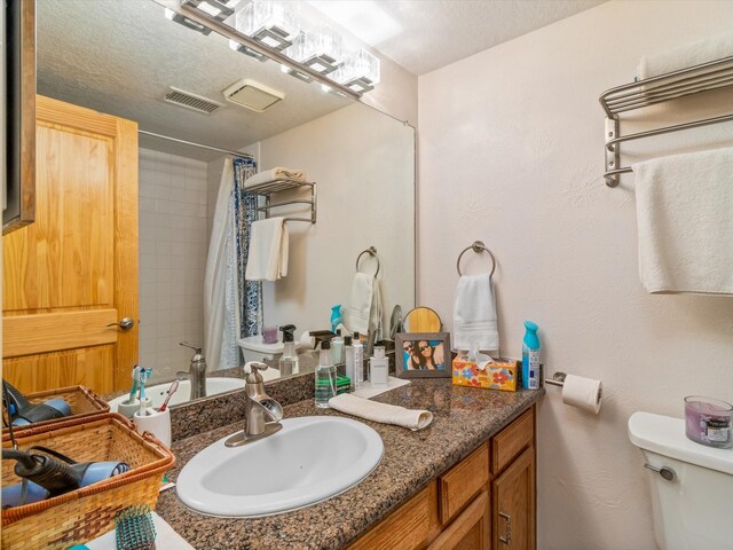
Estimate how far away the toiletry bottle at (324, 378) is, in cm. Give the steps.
Opposite edges: (325, 339), (325, 408)
Actual size: about 22.5 cm
Apparent size = 408 - 339 = 69 px
Focal length: about 390 px
Distance from the camera = focal length * actual size / apparent size = 390 * 22.5 / 69 = 127.2 cm
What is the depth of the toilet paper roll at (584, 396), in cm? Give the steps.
Opposite edges: (561, 389), (601, 397)
Actual size: about 13.8 cm
Apparent size = sqrt((601 - 561)^2 + (397 - 389)^2) = 41 px
Distance from the camera = focal length * actual size / apparent size = 390 * 13.8 / 41 = 131.3 cm
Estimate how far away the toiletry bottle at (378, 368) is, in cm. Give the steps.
Opposite edges: (379, 346), (378, 386)
Actual size: about 15.1 cm
Apparent size = sqrt((379 - 378)^2 + (386 - 346)^2) = 40 px
Distance from the camera = focal length * actual size / apparent size = 390 * 15.1 / 40 = 147.2 cm
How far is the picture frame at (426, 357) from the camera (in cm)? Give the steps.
Opposite edges: (395, 355), (451, 355)
Actual size: about 23.0 cm
Apparent size = 451 - 395 = 56 px
Distance from the camera = focal length * actual size / apparent size = 390 * 23.0 / 56 = 160.2 cm
